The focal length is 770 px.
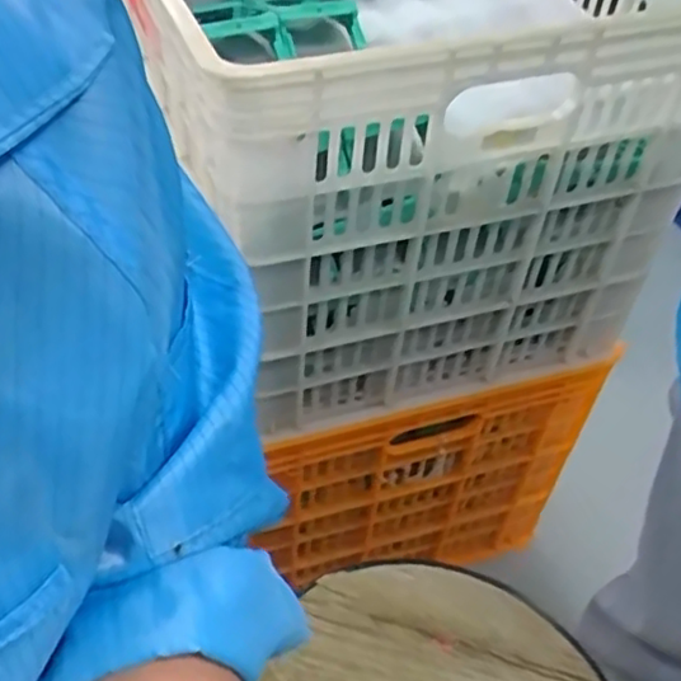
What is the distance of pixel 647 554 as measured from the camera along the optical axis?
602 millimetres

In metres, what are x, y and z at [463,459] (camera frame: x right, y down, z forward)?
(0.143, 0.140, 0.935)

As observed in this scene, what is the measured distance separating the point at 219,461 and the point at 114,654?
7.8cm

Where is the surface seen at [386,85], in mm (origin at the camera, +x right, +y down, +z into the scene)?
(32, -179, 544)

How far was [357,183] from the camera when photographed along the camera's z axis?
23.77 inches

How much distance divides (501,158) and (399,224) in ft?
0.306

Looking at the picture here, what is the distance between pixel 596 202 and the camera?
0.694 metres

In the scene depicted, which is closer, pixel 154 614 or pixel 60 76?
pixel 60 76

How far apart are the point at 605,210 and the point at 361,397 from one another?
0.293m

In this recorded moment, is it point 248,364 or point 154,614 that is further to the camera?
point 248,364

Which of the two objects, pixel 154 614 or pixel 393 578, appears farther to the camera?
pixel 393 578

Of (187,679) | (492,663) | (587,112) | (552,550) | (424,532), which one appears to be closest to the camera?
(187,679)

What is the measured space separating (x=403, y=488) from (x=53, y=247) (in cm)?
77.7

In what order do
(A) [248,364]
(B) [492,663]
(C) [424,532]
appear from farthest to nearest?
(C) [424,532]
(B) [492,663]
(A) [248,364]

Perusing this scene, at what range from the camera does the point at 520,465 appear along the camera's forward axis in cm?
101.9

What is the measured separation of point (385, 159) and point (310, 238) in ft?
0.275

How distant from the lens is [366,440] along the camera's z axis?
0.837m

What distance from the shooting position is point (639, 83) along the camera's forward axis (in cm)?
61.0

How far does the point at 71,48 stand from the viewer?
0.642 ft

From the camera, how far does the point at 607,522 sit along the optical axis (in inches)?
54.05

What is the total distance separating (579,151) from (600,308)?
8.64 inches

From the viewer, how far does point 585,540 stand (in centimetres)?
139.6

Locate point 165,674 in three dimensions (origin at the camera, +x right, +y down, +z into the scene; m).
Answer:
(-0.061, 0.115, 0.265)
